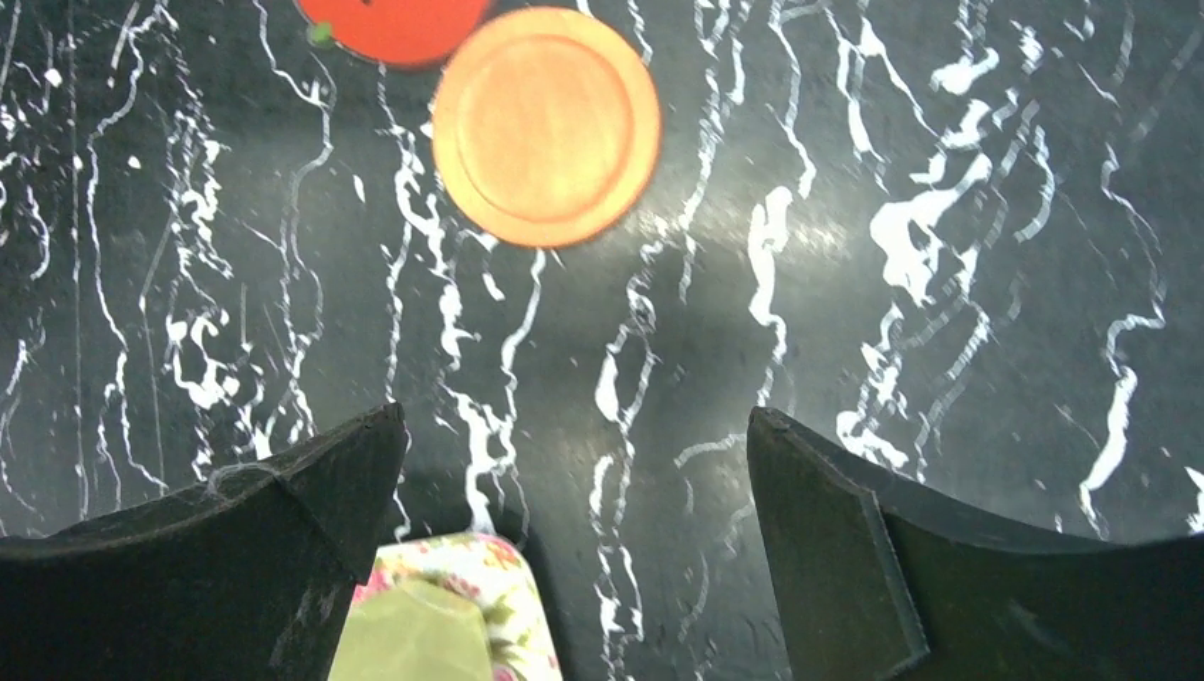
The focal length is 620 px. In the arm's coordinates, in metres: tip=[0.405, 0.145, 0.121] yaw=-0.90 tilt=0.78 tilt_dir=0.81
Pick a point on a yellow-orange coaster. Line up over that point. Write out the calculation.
Yellow-orange coaster: pixel (545, 117)
Where the gripper would land: (614, 362)
Gap right in the image: about -0.025 m
Gap up in the image: about 0.097 m
Image right, in the arm's axes = (cos(yaw), sin(yaw)) = (cos(-0.90), sin(-0.90)) = (0.622, -0.783)
Image up, in the arm's axes = (-sin(yaw), cos(yaw)) = (0.783, 0.622)
Move = gap right * image right + gap up * image up = -0.025 * (0.622, -0.783) + 0.097 * (0.783, 0.622) = (0.060, 0.080) m
Goal = tip + move = (0.405, 0.145) + (0.060, 0.080) = (0.465, 0.225) m
Length of the move = sqrt(0.060^2 + 0.080^2) = 0.100 m
Lined up before the move (within 0.02 m)? 0.100 >= 0.02, so no
